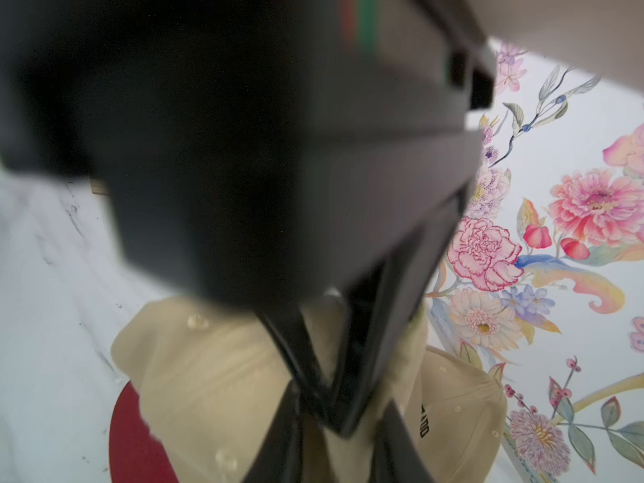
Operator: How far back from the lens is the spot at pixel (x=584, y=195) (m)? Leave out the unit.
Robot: 0.399
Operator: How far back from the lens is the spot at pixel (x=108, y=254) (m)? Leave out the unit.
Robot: 0.392
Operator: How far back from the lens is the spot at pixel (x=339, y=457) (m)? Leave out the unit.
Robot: 0.071
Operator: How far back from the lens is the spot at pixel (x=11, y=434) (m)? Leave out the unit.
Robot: 0.263
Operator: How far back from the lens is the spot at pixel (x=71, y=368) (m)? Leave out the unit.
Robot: 0.305
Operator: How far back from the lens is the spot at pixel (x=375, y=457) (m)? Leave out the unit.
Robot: 0.061
